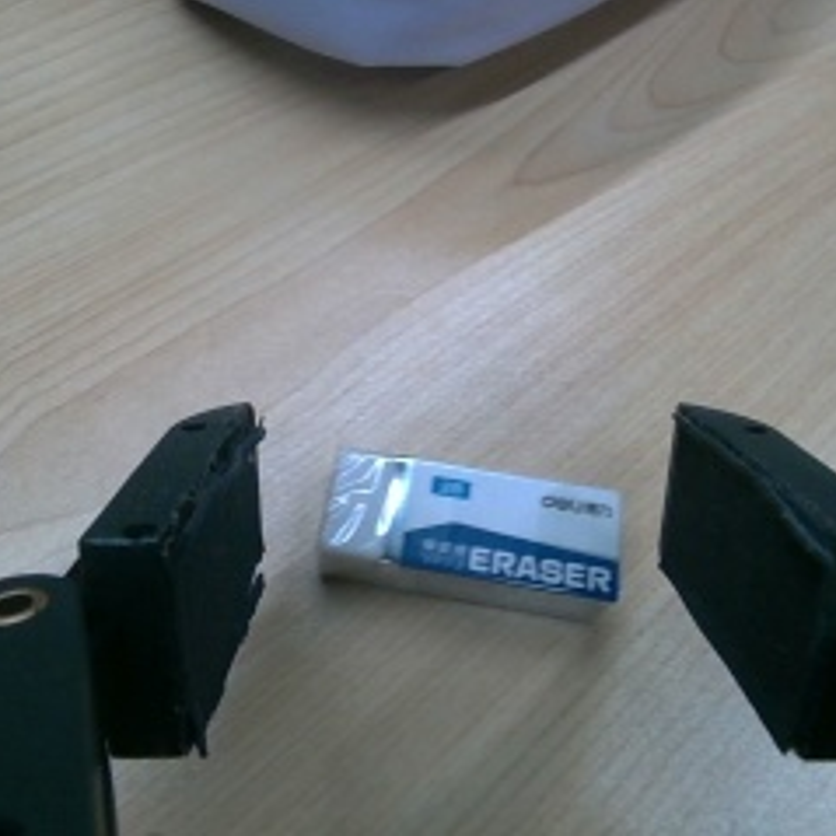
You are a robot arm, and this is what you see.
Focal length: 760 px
Actual length of the eraser at (435,529), please.
(a) 0.026 m
(b) 0.015 m
(c) 0.073 m
(d) 0.043 m
d
Can I get the width of the eraser at (435,529) (metres)?
0.020 m
I want to know how far the eraser at (435,529) is from the camera.
(a) 0.298 m
(b) 0.182 m
(c) 0.489 m
(d) 0.111 m
d
